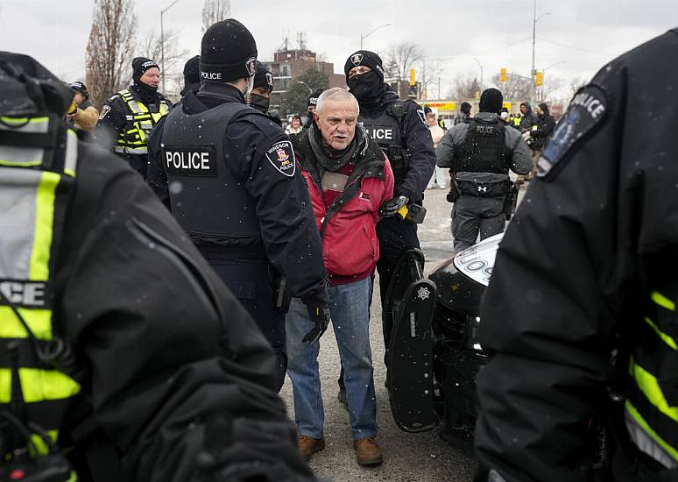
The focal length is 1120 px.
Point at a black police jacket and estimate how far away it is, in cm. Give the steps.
Position in the image: (251, 189)
Endpoints: (187, 95), (323, 296)
Apparent span = sqrt((323 - 187)^2 + (296 - 95)^2) = 243 px
Real span: about 97.4 cm
Depth = focal length * real span / apparent span = 1120 * 97.4 / 243 = 448.9 cm
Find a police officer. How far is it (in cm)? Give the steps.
Position in the image: (241, 189)
Endpoints: (207, 31), (283, 381)
Apparent span = sqrt((283 - 207)^2 + (381 - 31)^2) = 358 px
Real span: about 144.7 cm
Depth = focal length * real span / apparent span = 1120 * 144.7 / 358 = 452.7 cm
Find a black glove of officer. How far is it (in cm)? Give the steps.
Position in the image: (317, 315)
Endpoints: (313, 342), (320, 291)
Apparent span = sqrt((320 - 313)^2 + (342 - 291)^2) = 51 px
Real span: about 21.4 cm
Depth = focal length * real span / apparent span = 1120 * 21.4 / 51 = 470.0 cm
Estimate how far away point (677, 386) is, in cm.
280.2
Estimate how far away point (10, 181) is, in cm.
276.0
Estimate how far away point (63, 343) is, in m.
2.747
